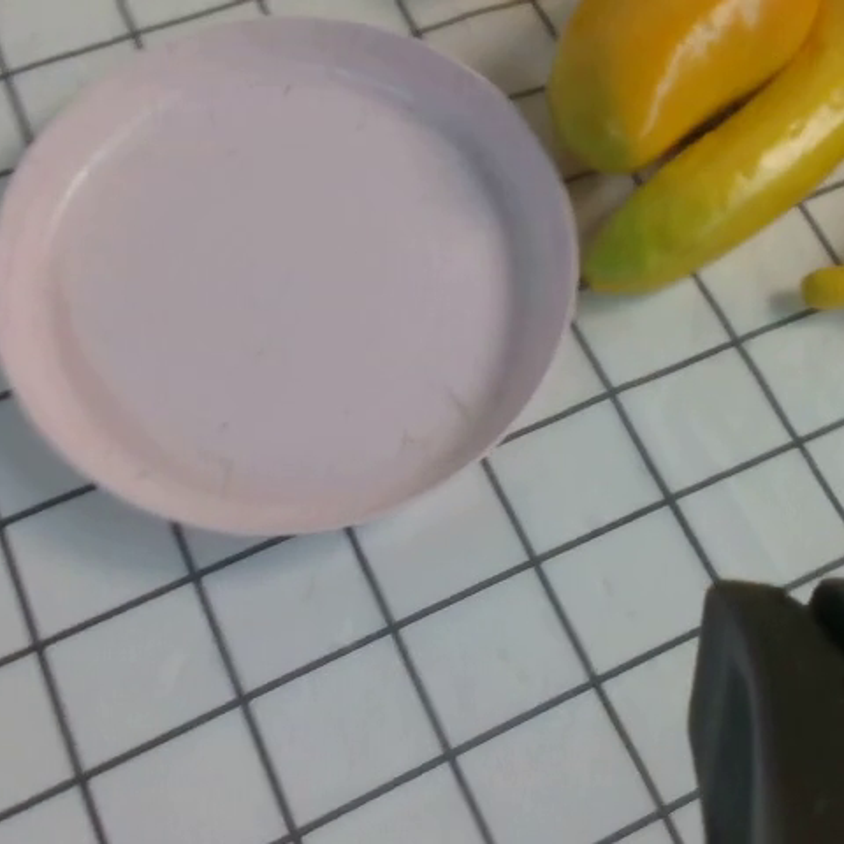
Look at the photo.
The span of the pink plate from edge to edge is 18.2 cm.
